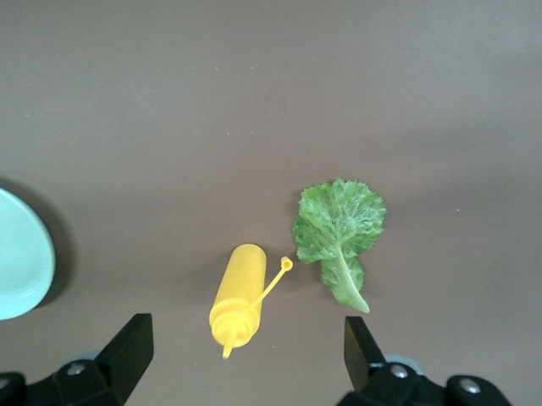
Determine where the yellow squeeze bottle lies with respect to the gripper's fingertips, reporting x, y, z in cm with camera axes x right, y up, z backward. (-2.3, -3.8, -13.0)
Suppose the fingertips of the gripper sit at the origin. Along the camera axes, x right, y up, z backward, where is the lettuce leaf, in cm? (9.0, 3.5, -23.8)
